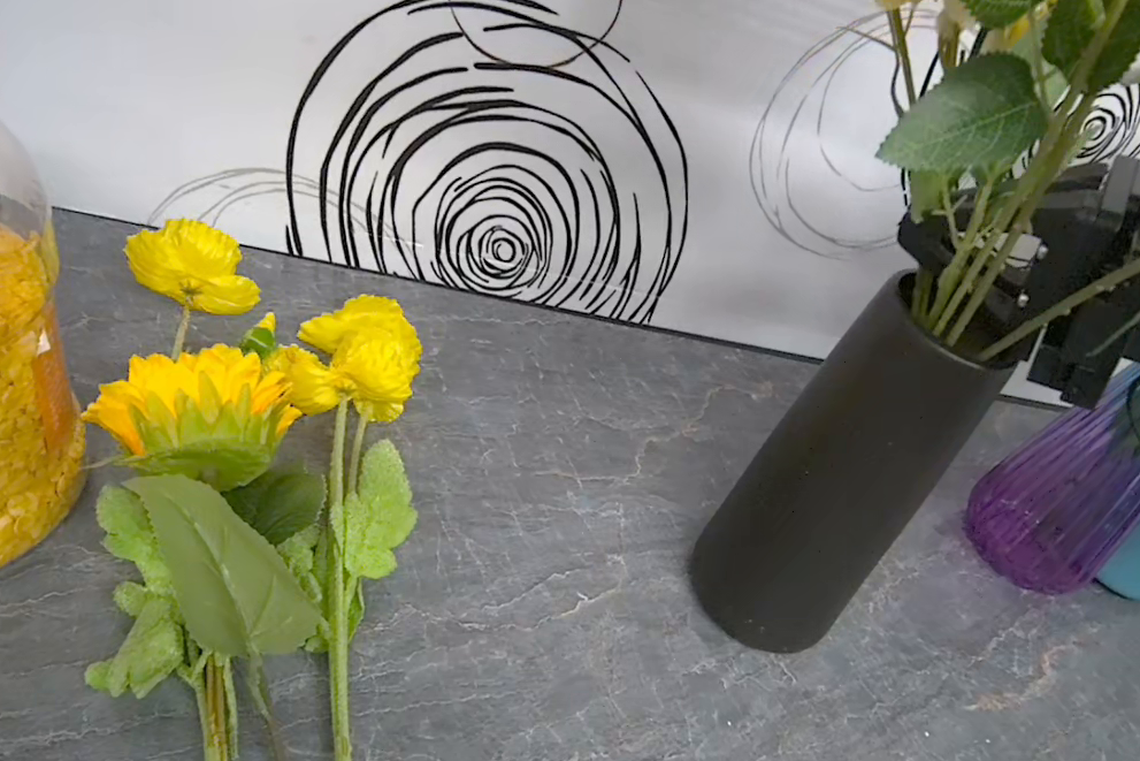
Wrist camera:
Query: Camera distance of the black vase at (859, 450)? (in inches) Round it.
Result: 14
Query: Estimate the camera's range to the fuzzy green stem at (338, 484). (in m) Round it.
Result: 0.41
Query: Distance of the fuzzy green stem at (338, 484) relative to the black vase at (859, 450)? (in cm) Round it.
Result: 26
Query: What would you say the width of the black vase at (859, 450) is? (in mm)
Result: 78
